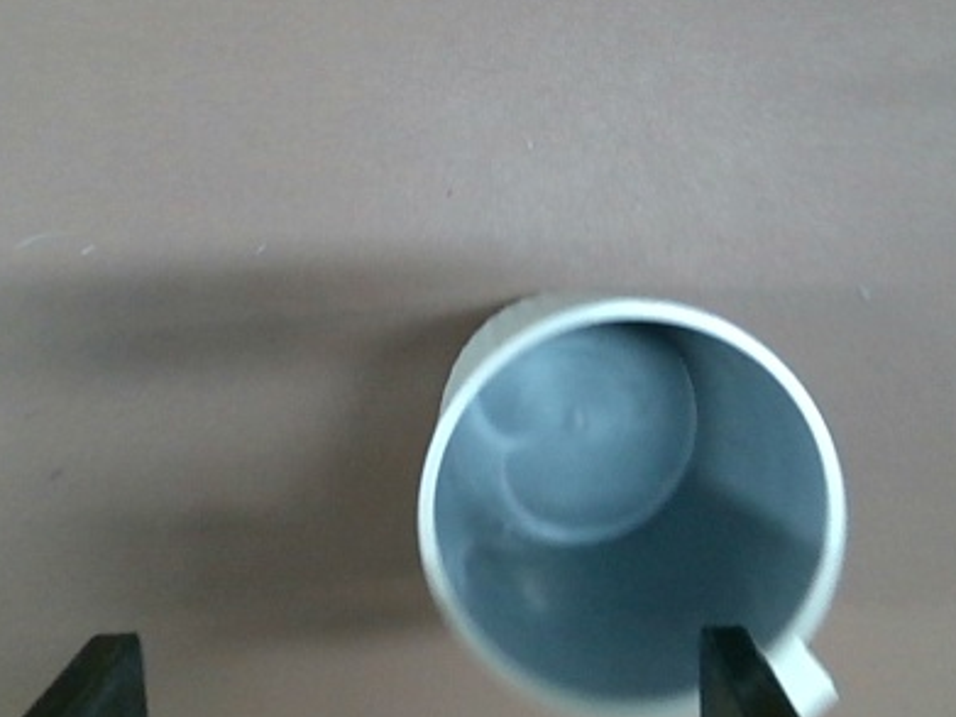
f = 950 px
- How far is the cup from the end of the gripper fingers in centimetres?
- 12.5 cm.
